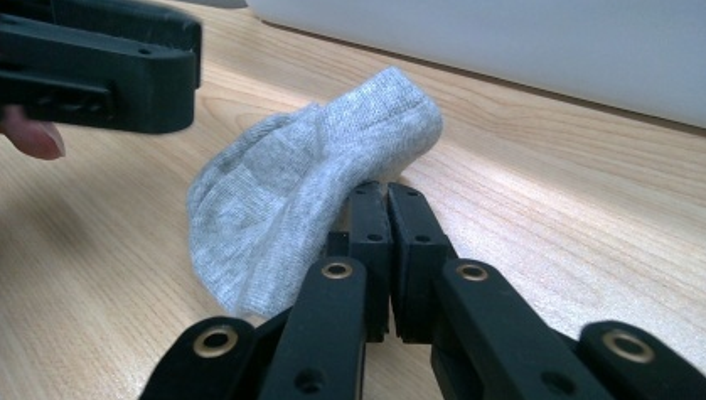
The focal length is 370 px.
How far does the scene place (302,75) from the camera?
0.197 metres

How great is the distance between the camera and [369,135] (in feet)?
0.308

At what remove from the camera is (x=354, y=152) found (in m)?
0.093

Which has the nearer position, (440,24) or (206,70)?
(440,24)

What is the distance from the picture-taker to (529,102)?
6.10 inches

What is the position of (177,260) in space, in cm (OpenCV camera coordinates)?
(-6.8, 2.4, 14.2)

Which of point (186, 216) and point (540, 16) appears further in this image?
point (186, 216)

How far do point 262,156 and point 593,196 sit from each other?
0.113 metres

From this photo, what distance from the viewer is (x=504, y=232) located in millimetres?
124

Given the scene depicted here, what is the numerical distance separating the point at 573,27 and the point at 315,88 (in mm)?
114

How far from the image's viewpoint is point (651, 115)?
135 millimetres

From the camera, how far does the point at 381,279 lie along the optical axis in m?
0.072

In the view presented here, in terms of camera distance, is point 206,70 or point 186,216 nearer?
point 186,216

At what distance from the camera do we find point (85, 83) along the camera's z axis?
0.090 meters

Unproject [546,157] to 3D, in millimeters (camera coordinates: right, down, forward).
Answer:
(73, -16, 138)

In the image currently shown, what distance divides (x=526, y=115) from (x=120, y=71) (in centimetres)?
14.4

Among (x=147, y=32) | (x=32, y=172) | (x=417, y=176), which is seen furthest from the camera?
(x=32, y=172)

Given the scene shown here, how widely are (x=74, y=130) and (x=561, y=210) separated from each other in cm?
24.9

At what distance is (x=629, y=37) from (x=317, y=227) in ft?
0.392

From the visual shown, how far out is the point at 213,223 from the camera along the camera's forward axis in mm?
118

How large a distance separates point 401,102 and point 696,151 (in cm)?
11.3

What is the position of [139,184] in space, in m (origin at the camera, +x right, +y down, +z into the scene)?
(-0.101, -0.007, 0.172)

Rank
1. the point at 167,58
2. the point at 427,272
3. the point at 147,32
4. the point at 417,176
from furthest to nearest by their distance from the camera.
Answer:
the point at 417,176
the point at 147,32
the point at 167,58
the point at 427,272
